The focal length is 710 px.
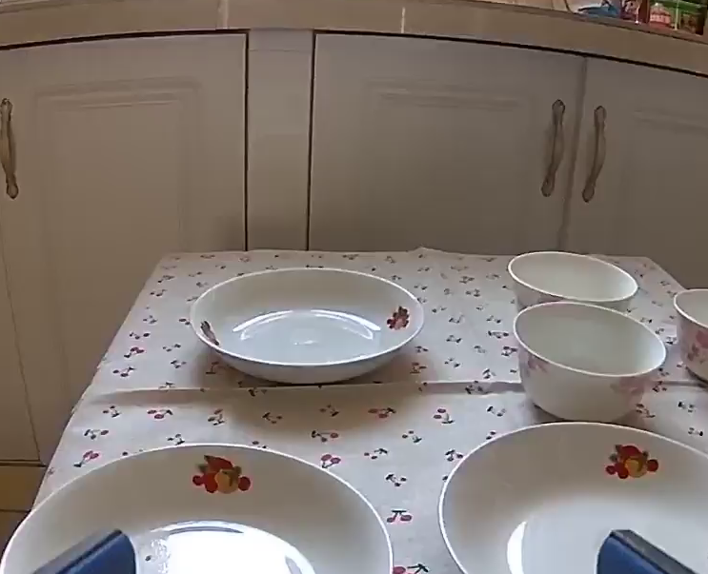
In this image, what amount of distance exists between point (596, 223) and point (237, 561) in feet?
2.796

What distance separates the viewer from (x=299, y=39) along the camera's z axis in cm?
89.9

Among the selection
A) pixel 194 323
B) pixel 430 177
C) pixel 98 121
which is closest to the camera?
pixel 194 323

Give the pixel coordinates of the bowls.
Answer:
(572, 279)

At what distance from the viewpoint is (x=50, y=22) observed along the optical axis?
31.97 inches

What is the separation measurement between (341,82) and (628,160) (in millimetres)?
436

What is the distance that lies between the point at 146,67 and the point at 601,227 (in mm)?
693

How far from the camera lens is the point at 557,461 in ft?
1.276

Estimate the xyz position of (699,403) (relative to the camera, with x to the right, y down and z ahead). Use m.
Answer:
(0.261, 0.082, 0.486)

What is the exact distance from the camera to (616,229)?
1.037m

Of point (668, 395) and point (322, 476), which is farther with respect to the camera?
point (668, 395)

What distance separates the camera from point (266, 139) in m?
0.945

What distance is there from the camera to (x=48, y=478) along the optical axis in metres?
0.396

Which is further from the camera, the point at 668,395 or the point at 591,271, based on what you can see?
the point at 591,271

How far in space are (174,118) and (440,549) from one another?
741mm

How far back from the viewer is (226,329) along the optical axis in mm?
567

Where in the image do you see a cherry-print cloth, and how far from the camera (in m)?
[434,415], 0.468 m

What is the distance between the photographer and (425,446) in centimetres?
43.5

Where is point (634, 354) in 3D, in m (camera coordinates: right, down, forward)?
(0.202, 0.046, 0.484)
